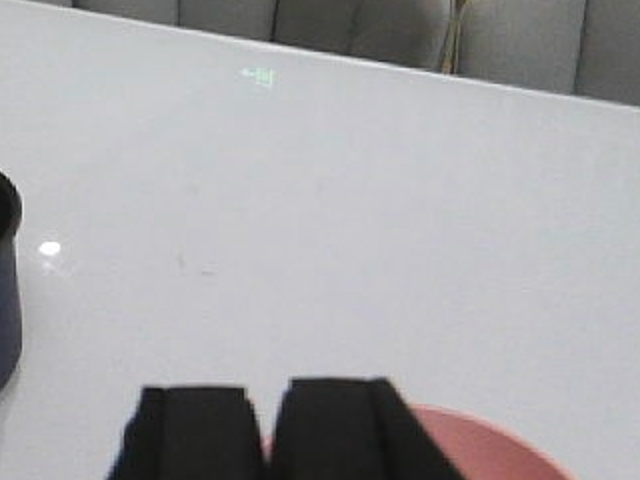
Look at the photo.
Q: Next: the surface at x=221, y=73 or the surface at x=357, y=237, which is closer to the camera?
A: The surface at x=357, y=237
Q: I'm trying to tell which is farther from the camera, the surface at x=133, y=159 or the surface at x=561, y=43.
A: The surface at x=561, y=43
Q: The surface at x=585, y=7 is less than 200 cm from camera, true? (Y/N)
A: Y
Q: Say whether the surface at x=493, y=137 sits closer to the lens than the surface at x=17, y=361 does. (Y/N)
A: N
